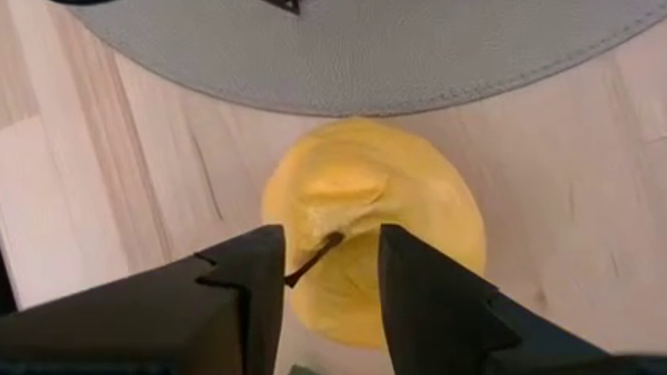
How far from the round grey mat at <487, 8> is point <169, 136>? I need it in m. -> Approximately 0.134 meters
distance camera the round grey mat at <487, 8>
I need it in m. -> Approximately 0.190 meters
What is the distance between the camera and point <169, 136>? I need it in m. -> Approximately 0.213 meters
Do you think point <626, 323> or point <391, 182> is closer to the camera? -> Point <391, 182>
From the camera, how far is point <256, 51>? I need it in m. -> Approximately 0.202 meters
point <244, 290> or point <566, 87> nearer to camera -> Point <244, 290>
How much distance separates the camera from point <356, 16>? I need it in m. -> Approximately 0.196 meters
